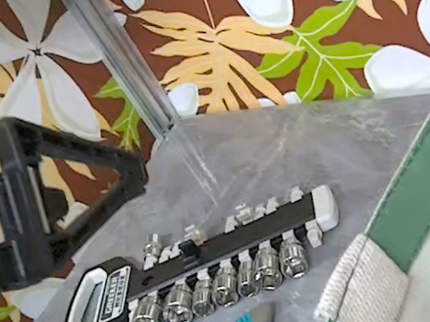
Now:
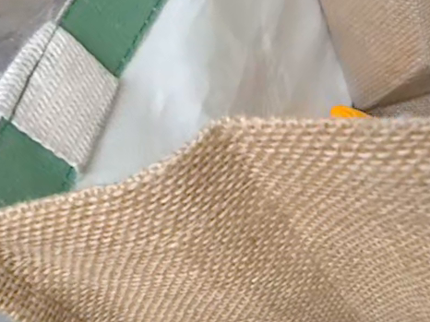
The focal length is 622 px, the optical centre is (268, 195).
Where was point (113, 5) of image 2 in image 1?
[406, 214]
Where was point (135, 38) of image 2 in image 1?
[421, 238]
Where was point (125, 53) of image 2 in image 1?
[413, 253]
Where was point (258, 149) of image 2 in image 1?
out of view
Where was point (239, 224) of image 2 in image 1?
out of view
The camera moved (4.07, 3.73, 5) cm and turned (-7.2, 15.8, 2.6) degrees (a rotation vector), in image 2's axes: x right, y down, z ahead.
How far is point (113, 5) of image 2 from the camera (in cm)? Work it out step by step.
Same point in image 1: (406, 214)
Lens distortion: small, but non-square pixels can throw off triangulation
Depth by eye ≈ 23.1 cm
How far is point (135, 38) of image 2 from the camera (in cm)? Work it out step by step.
Same point in image 1: (421, 238)
Lens distortion: small, but non-square pixels can throw off triangulation
Depth by eye ≈ 23.8 cm
